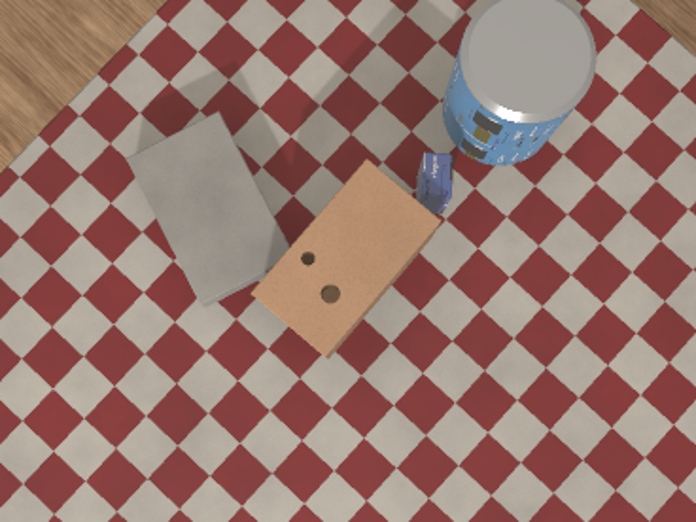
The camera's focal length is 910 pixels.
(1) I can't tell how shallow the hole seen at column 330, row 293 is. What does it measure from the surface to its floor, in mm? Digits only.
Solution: 22
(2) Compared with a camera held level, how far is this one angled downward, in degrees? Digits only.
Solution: 83
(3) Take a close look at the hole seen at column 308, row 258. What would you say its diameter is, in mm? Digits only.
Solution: 8
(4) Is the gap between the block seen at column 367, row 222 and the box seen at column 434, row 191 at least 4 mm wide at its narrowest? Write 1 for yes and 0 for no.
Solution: 1
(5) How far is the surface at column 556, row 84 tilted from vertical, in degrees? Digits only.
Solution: 90
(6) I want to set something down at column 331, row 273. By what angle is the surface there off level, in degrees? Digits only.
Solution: 1
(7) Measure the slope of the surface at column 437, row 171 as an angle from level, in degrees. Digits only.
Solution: 0
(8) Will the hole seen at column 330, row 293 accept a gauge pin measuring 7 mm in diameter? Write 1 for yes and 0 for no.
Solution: 1
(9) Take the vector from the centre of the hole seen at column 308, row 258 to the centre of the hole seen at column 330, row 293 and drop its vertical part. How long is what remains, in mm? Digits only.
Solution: 24
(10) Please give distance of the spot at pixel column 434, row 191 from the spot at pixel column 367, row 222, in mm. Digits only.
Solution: 45
